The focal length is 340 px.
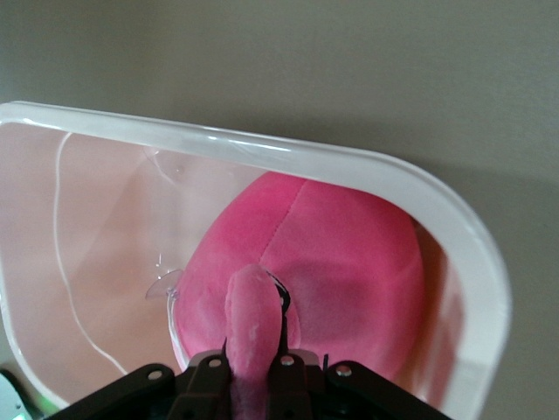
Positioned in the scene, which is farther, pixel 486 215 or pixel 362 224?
pixel 486 215

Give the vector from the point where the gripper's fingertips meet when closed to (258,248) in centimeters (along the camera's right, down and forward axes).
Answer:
(-0.1, -4.1, 0.9)

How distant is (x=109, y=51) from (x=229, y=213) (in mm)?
269

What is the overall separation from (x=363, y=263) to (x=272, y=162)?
7.5 cm

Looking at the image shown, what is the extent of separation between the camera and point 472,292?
111mm

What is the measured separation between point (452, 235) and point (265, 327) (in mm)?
70

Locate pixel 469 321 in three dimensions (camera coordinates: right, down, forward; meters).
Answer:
(0.063, 0.037, 0.113)

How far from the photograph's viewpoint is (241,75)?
0.288m

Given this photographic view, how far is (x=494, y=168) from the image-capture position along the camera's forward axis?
224mm

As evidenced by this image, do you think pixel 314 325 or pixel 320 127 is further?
pixel 320 127

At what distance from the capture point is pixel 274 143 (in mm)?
140

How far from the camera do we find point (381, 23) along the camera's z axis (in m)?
0.234

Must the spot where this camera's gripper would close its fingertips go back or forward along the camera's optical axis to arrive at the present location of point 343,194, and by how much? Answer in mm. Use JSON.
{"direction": "forward", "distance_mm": 22}

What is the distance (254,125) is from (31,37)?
32.1 cm

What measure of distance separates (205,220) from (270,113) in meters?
0.127

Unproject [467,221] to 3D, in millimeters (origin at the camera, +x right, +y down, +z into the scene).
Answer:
(60, 3, 109)

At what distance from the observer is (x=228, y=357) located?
11.9 cm

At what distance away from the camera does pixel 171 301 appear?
0.582ft

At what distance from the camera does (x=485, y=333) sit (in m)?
0.113

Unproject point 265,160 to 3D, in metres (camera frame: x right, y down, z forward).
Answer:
(-0.007, -0.021, 0.143)

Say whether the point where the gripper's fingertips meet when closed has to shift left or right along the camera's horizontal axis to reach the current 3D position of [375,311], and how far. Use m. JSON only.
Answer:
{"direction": "right", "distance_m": 0.059}

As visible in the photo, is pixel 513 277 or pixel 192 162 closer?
pixel 513 277

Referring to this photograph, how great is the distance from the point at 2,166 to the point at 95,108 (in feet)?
0.515

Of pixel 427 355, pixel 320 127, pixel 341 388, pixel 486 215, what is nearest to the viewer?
pixel 341 388

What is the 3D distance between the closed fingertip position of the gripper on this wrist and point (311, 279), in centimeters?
3.7

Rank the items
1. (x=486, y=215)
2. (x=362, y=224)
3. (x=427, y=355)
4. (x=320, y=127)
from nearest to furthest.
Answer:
(x=427, y=355), (x=362, y=224), (x=486, y=215), (x=320, y=127)

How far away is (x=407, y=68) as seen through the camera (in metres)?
0.233
